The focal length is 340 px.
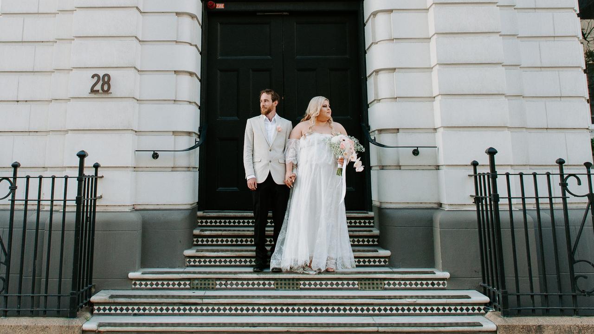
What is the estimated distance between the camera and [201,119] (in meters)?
5.37

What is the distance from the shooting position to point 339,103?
566 centimetres

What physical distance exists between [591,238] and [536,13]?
3.40 meters

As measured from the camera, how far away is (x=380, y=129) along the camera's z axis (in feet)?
16.2

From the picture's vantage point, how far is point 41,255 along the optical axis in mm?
4574

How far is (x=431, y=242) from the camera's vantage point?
4.63m

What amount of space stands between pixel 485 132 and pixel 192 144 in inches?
160

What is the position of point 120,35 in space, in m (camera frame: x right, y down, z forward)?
(-2.42, -1.80, 4.72)

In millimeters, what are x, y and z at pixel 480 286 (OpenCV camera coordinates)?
(2261, 1482, 4250)

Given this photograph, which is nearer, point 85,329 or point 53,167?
point 85,329

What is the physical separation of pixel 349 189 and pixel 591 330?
327 cm

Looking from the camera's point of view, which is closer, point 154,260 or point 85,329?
point 85,329

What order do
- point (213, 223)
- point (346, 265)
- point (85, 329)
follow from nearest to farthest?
point (85, 329)
point (346, 265)
point (213, 223)

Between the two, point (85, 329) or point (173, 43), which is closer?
point (85, 329)

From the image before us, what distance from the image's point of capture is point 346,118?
18.4 feet

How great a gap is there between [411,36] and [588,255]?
3838mm

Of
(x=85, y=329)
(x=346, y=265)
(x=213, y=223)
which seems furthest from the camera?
(x=213, y=223)

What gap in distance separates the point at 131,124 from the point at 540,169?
585cm

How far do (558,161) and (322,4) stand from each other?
408 cm

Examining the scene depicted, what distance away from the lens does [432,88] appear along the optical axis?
191 inches

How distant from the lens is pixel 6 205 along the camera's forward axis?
4.91 metres

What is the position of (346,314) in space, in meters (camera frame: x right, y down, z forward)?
(0.55, 1.63, 3.81)

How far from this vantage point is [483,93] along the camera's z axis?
466 cm
